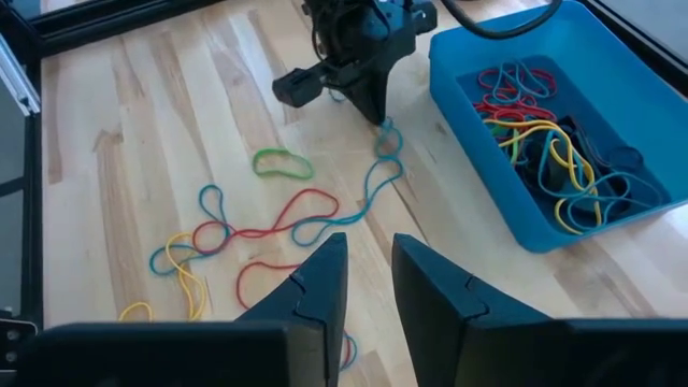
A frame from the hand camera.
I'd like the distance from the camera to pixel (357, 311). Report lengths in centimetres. Roughly 31.4 cm from the viewpoint.
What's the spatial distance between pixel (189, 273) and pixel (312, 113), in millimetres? I'd say 225 mm.
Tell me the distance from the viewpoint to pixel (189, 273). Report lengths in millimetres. It's 342 mm away.
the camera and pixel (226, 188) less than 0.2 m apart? Nope
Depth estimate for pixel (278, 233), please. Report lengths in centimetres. Depth: 35.4 cm.
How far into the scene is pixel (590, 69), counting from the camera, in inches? 15.7 in, roughly.
